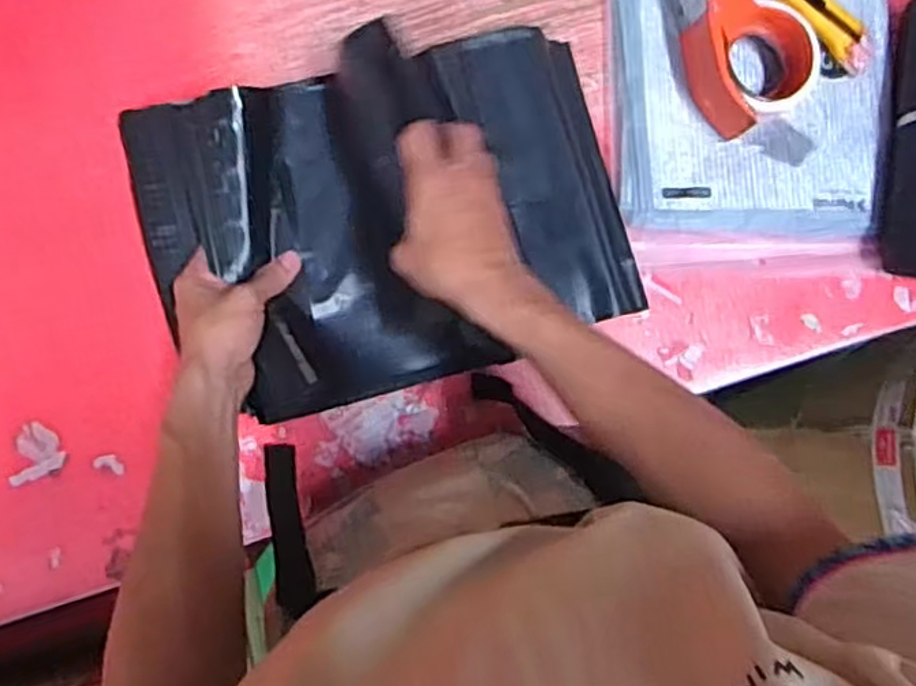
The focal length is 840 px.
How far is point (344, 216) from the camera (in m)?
0.614
